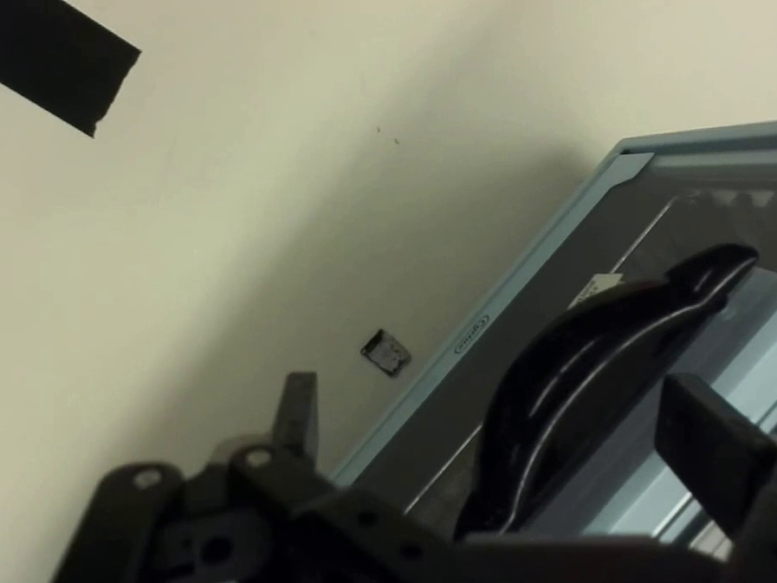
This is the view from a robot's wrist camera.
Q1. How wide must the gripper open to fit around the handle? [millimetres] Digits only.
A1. 37

